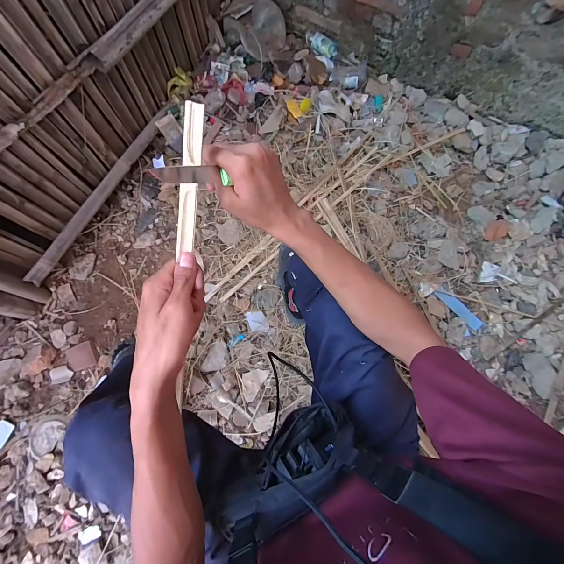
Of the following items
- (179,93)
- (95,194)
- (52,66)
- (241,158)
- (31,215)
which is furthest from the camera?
(179,93)

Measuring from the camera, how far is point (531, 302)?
3.516 feet

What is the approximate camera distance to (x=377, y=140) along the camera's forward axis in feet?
3.97

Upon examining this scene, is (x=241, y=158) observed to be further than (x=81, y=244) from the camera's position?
No

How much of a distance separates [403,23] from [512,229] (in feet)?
2.91

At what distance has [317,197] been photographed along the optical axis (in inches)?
44.19

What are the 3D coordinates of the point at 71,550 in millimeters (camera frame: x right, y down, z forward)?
(-607, 773, 852)

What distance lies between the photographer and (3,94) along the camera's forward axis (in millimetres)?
730

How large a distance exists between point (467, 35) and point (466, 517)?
1.48m

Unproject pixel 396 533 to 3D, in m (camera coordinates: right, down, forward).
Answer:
(0.116, 0.256, 0.301)

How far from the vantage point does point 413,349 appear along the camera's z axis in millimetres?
415

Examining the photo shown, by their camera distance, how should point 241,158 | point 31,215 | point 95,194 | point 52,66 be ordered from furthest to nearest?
point 95,194 > point 31,215 > point 52,66 > point 241,158

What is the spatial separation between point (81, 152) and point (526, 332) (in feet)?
5.33

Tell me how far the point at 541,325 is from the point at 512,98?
91.4cm

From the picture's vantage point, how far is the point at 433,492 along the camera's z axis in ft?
0.94

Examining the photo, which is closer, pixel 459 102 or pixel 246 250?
pixel 246 250

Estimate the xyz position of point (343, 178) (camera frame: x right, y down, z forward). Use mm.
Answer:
(236, -400, 1139)

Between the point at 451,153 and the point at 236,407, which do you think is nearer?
the point at 236,407

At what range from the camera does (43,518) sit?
34.45 inches

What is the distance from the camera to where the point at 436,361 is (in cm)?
37.7

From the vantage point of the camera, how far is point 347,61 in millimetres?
1319

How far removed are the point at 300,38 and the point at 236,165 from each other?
137.5 centimetres

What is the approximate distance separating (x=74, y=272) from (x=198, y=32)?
108.5cm
